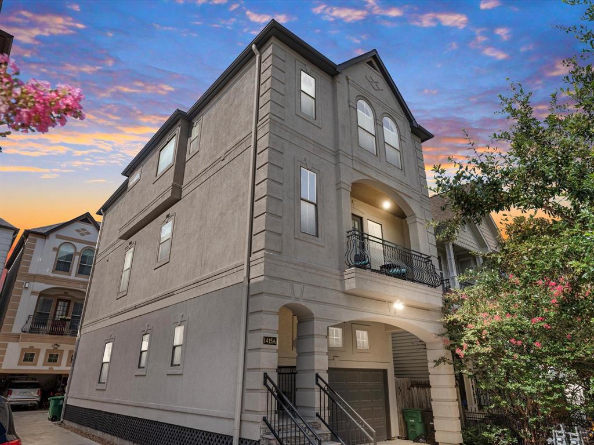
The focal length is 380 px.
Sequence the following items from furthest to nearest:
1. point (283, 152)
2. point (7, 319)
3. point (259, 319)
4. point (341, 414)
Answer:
point (7, 319) > point (341, 414) > point (283, 152) > point (259, 319)

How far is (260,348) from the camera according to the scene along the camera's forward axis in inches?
311

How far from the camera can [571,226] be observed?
866 centimetres

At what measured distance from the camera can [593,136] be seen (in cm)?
878

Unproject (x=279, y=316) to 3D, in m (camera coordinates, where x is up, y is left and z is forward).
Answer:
(-2.84, 0.52, 11.51)

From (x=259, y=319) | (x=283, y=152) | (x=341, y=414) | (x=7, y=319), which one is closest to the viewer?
(x=259, y=319)

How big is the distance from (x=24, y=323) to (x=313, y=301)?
24.5m

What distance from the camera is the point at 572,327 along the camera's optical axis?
9352 millimetres

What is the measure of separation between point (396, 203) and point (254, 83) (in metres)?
6.41

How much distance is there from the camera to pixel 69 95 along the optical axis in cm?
329

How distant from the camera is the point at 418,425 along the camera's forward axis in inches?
522

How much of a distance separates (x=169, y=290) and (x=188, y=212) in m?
2.61

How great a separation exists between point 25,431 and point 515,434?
56.7 ft

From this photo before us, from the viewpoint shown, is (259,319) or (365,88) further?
(365,88)

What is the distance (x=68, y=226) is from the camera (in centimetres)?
2852

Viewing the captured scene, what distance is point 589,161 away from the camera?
827 centimetres

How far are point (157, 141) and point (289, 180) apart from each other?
8966mm

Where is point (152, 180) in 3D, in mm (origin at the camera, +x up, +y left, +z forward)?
(1746, 6008, 15742)

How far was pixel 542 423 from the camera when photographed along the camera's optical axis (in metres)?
10.6

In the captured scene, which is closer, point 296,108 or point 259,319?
point 259,319

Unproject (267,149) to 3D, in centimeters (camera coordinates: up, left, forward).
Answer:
(186, 75, 970)

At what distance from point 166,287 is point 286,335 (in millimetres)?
4284
